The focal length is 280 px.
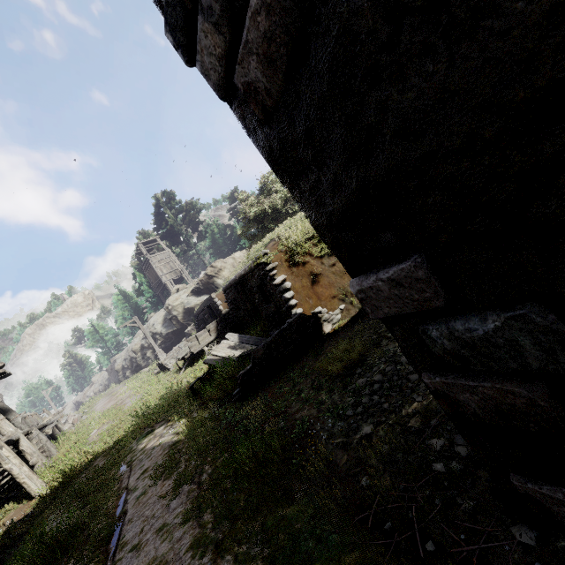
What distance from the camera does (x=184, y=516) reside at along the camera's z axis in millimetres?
4113

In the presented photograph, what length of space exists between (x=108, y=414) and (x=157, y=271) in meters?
22.2

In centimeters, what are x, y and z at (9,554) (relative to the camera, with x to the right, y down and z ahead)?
(-637, 635, 658)

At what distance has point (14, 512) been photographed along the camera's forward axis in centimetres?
943

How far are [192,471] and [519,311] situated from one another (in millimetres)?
5545

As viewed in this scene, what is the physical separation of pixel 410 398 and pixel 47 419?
64.8 ft

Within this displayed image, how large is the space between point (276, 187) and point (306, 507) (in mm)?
21174

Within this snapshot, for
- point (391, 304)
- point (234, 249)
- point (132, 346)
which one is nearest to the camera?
point (391, 304)

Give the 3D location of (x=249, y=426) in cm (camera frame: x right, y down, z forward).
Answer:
(-65, 284, 557)

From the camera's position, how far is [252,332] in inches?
478

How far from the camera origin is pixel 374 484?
3049mm

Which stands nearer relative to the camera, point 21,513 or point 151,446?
point 151,446

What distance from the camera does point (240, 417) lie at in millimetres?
6273

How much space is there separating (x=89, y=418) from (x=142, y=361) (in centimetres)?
1557

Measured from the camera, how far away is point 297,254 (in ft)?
29.4

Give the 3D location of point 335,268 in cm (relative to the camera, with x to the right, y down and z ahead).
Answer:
(165, -42, 873)

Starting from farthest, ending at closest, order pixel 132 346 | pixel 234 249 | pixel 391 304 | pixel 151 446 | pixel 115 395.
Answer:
pixel 234 249, pixel 132 346, pixel 115 395, pixel 151 446, pixel 391 304

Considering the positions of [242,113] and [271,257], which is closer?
[242,113]

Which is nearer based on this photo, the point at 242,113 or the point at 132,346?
the point at 242,113

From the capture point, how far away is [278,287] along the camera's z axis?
28.1ft

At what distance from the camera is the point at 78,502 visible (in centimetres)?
686

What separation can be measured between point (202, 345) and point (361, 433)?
12.8m

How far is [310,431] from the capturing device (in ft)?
14.3
